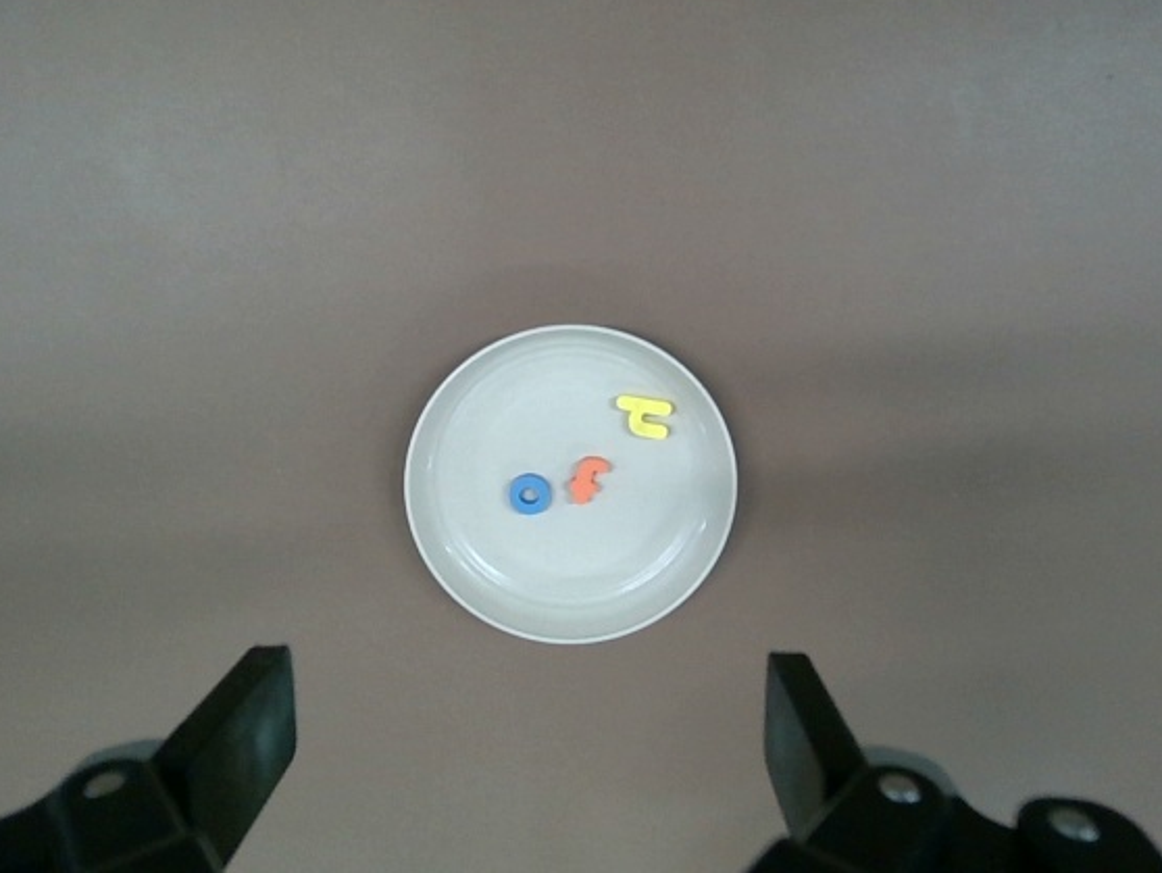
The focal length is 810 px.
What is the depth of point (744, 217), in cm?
47.8
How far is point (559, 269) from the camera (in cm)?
48.2
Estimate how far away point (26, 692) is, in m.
0.525
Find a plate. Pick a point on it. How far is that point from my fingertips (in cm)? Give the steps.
Where the fingertips would meet: pixel (537, 669), depth: about 16.4 cm
Plate: pixel (573, 467), depth: about 49.8 cm
Ahead = object depth - fingertip depth = 49.8 - 16.4 = 33.4 cm
Right of the fingertips: about 0.0 cm
Down from the fingertips: about -0.3 cm
Distance = sqrt(ahead^2 + right^2 + down^2) = sqrt(33.4^2 + 0.0^2 + (-0.3)^2) = 33.4 cm
